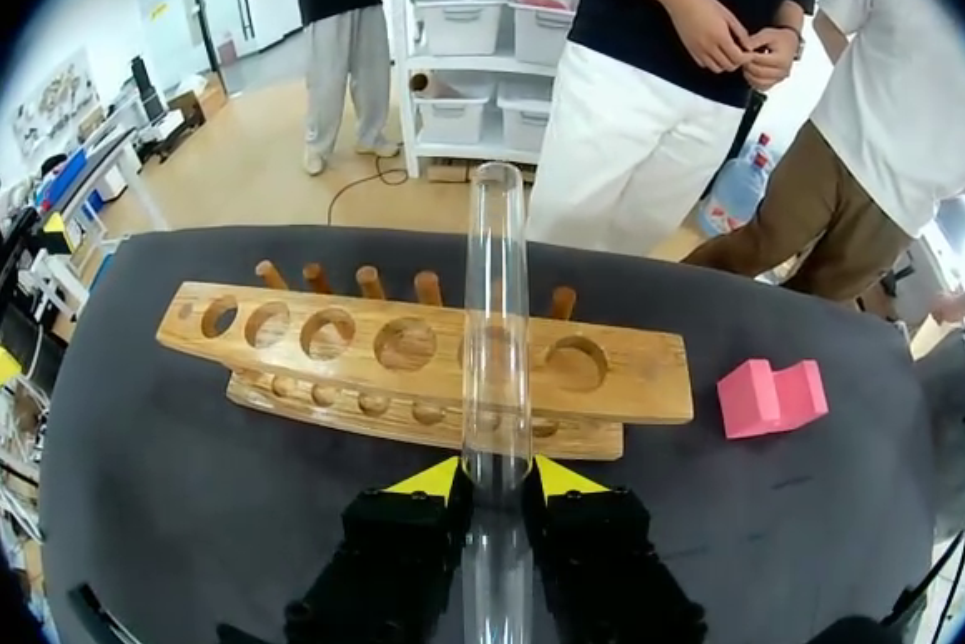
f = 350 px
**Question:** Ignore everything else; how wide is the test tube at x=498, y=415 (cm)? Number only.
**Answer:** 1.9

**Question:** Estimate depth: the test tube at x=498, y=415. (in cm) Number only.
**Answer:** 9.8

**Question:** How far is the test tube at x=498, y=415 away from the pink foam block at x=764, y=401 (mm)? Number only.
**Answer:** 173

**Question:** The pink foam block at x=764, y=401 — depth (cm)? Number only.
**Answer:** 16.8

